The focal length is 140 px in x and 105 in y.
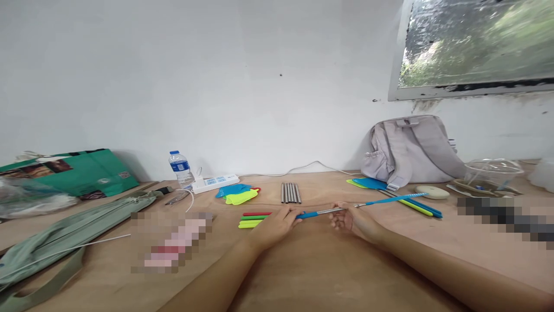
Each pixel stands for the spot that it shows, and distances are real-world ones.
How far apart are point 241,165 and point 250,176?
9.2cm

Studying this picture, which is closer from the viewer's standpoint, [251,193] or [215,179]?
[251,193]

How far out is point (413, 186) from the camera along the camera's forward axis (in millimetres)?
513

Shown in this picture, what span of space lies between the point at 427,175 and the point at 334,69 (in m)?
0.682

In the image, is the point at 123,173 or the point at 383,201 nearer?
the point at 383,201

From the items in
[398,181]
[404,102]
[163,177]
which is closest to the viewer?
[398,181]

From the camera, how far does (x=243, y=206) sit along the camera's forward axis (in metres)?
0.467

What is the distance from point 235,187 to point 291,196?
0.836 feet

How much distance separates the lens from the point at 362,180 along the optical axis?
594 millimetres

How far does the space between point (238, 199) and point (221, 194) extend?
0.109 metres

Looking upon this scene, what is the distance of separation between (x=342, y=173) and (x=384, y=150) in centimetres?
23.1

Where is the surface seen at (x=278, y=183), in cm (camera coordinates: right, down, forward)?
(-1.3, 15.8, 62.3)

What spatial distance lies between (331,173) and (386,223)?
0.387 m

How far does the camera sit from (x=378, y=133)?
626 mm

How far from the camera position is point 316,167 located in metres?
0.723

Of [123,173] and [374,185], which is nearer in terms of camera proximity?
[374,185]

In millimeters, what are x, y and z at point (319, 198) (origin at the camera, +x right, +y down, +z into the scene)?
(137, 191, 490)

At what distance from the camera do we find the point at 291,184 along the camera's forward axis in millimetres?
608

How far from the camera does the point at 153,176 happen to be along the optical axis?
2.544 ft

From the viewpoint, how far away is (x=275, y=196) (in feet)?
1.685

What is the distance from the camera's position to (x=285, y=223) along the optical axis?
284 mm

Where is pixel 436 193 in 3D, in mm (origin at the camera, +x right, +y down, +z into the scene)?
(503, 153, 447)

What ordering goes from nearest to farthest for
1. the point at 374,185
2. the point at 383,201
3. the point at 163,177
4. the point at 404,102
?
the point at 383,201
the point at 374,185
the point at 404,102
the point at 163,177
